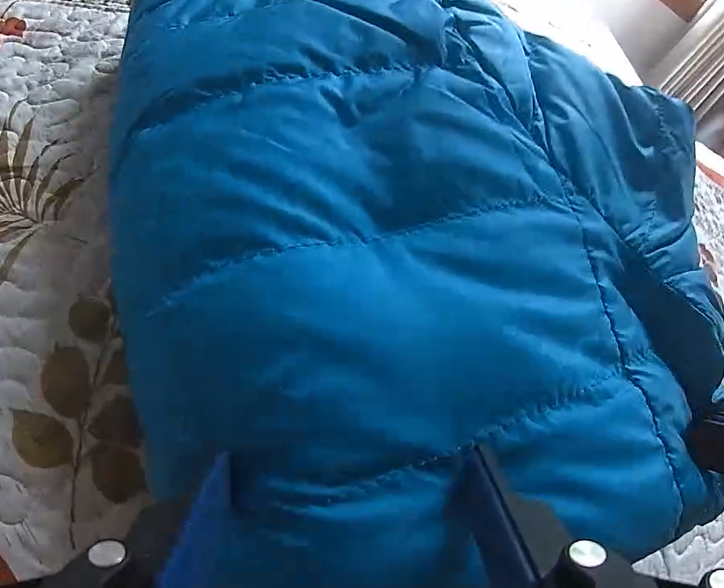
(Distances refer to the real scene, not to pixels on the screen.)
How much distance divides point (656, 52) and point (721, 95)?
34.3cm

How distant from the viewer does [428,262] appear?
14.0cm

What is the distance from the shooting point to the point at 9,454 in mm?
141

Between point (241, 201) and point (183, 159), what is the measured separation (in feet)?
0.10

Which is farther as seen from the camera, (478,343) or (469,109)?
(469,109)

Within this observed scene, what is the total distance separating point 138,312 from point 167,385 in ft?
0.09

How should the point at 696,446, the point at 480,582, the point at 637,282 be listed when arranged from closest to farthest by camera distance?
the point at 480,582 < the point at 696,446 < the point at 637,282

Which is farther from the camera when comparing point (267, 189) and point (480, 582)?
point (267, 189)

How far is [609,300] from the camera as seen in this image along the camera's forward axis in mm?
154

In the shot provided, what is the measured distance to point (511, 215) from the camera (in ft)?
0.50

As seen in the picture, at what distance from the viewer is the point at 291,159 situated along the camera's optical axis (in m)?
0.14

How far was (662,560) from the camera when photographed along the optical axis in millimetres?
214

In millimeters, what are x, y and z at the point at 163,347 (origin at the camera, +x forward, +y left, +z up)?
(127, 54, -14)

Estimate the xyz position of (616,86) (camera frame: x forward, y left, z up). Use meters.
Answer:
(0.202, -0.121, 0.102)

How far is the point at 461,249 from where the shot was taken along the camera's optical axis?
144mm

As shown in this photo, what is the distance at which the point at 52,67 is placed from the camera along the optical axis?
23.5 centimetres

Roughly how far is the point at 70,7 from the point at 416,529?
1.242 feet

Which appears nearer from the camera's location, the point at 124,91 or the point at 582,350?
the point at 582,350

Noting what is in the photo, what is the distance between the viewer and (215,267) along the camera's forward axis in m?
0.13

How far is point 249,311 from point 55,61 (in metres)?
0.25

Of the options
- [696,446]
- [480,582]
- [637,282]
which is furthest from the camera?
[637,282]

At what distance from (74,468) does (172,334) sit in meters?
0.08

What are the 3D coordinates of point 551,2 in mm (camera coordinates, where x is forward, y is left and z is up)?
(614, -281, 442)
